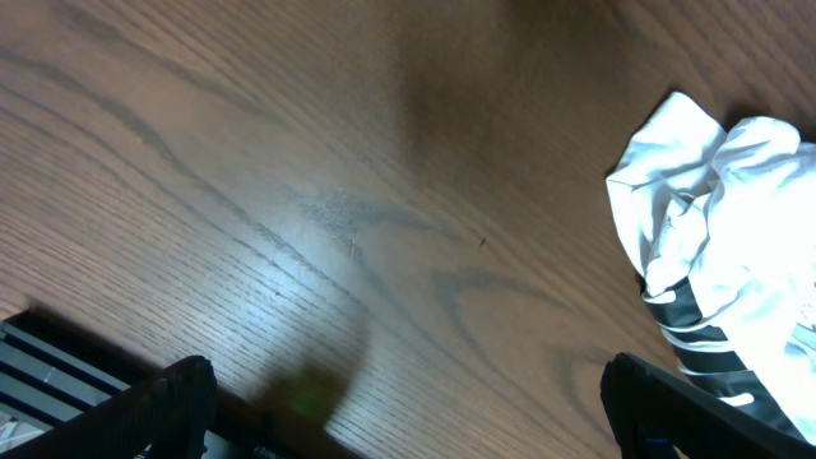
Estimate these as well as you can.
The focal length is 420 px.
Query: Along the approach axis, how far is the white fabric at (712, 189) ahead of the jaws, in centimeters? Leave out the unit.
Result: 21.2
Query: Please report the left/right offset of the white fabric at (712, 189) from the gripper. Answer in centimeters.
Result: right by 22.0
